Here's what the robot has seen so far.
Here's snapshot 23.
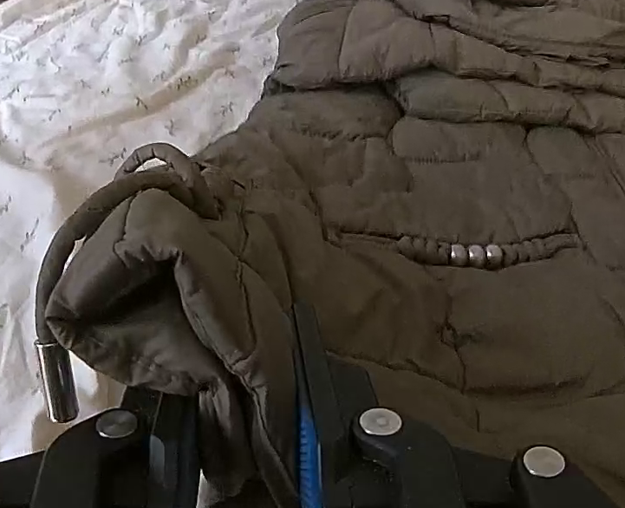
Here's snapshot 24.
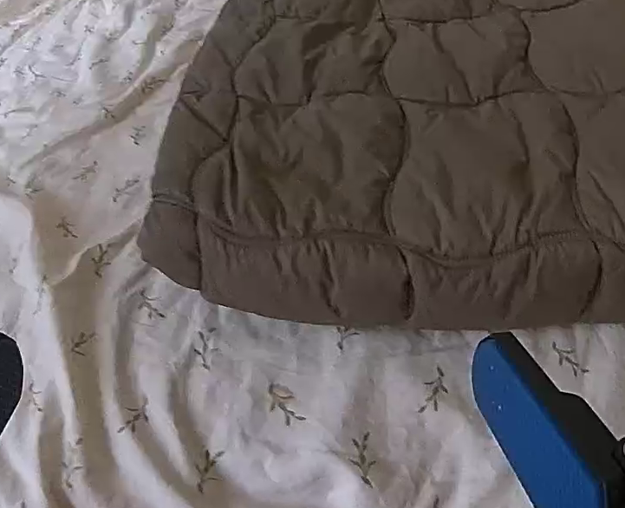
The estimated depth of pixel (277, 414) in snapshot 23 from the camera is 9.5 cm.
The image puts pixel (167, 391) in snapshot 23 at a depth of 9.9 cm.
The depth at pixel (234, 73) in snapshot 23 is 47.3 cm.
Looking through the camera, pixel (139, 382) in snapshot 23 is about 10.1 cm away.
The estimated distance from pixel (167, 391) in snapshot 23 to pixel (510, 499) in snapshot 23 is 6.5 cm.
